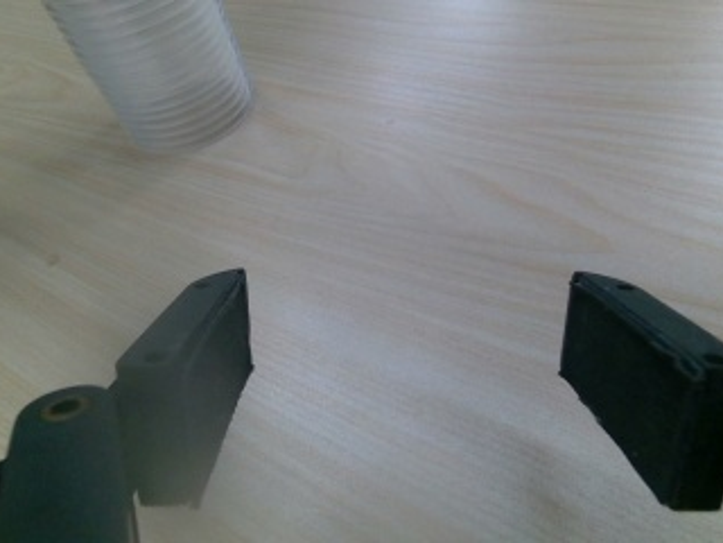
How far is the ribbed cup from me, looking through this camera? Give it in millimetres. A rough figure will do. 209 mm
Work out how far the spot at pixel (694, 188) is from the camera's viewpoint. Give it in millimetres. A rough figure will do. 174 mm
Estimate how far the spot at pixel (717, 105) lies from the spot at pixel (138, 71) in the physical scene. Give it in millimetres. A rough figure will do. 241 mm
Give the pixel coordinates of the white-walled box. Not in this picture
